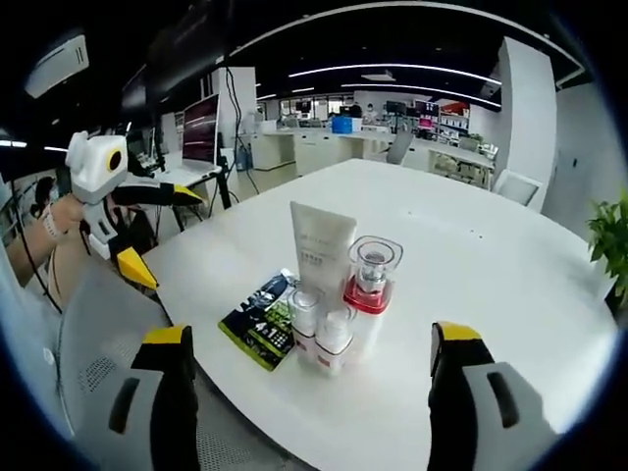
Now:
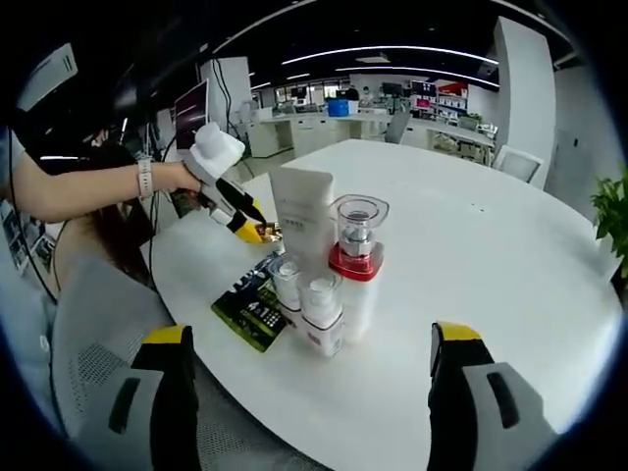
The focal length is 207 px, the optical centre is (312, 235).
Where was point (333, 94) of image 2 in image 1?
[336, 110]
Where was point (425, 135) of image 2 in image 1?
[426, 156]
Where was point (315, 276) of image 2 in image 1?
[331, 308]
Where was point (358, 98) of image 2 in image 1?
[362, 115]
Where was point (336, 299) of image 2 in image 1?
[348, 329]
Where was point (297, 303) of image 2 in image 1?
[312, 330]
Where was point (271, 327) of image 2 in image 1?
[278, 347]
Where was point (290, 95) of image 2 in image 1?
[295, 108]
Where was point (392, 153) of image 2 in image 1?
[395, 176]
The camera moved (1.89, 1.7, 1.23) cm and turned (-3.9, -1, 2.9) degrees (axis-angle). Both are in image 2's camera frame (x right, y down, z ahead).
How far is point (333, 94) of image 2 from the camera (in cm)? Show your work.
In image 1: (336, 110)
Lens distortion: too large to triangulate
Depth by eye ≈ 451.4 cm
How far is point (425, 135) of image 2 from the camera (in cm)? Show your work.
In image 1: (426, 156)
Lens distortion: too large to triangulate
Depth by eye ≈ 175.1 cm
